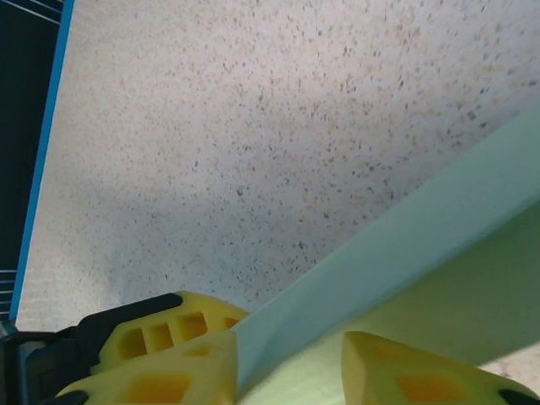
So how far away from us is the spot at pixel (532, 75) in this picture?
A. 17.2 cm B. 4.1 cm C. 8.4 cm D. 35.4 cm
A. 17.2 cm
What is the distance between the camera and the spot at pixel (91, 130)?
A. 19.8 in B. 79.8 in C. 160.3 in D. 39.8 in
A. 19.8 in
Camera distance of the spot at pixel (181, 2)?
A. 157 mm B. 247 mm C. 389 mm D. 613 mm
C. 389 mm
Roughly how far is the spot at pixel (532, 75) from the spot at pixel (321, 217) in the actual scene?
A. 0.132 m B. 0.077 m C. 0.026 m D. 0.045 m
A. 0.132 m
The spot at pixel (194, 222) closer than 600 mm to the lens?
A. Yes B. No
A. Yes
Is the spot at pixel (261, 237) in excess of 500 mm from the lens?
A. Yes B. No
B. No
